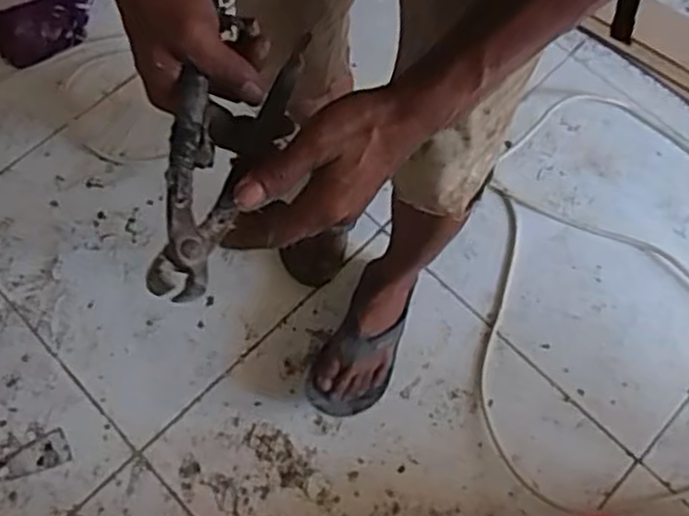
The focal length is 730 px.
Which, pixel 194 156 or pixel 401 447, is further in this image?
pixel 401 447

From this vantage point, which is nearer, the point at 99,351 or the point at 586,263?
the point at 99,351

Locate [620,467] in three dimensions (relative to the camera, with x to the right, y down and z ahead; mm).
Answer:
(382, 290, 1057)

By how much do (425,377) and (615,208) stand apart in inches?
16.42

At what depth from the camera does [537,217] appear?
119.0cm

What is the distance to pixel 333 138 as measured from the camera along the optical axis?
42.6 centimetres

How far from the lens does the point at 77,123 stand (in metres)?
1.19

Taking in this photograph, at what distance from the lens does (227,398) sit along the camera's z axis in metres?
1.05

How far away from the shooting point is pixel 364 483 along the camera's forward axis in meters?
1.03

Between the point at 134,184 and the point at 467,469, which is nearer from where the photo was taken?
the point at 467,469

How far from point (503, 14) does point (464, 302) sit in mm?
755

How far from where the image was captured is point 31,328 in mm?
1064

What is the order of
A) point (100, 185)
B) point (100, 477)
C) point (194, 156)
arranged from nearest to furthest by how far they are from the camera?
point (194, 156) → point (100, 477) → point (100, 185)

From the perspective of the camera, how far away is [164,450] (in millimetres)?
1020

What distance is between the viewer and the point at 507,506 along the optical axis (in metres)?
1.02

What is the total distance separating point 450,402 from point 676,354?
1.150 feet

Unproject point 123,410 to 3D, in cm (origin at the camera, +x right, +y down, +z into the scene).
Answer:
(-31.4, 21.5, 103.5)

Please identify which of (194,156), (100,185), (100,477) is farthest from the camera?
(100,185)

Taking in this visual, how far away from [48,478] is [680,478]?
2.848 ft

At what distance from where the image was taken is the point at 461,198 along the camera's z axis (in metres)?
0.67

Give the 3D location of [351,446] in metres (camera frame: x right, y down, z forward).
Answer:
(0.009, 0.263, 1.043)

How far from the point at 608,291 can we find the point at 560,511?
0.34m

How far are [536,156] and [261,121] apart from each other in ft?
2.80
